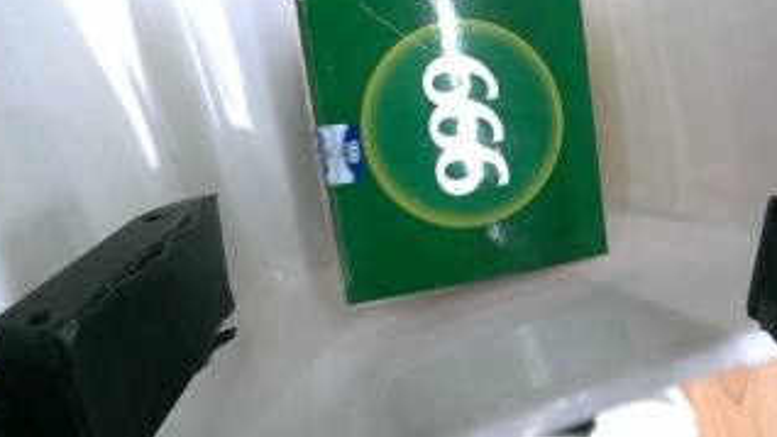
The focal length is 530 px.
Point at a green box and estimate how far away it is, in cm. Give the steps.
Position in the image: (445, 62)
Edge pixels: (318, 140), (590, 108)
Size in the image = √((590 − 318)² + (140 − 108)²) = 274 px
True size ≈ 7.4 cm
Depth = focal length × true size ÷ size in the image = 530 × 7.4 ÷ 274 = 14.3 cm
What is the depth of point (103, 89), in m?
0.19
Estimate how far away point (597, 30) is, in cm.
22.6
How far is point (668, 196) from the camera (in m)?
0.24
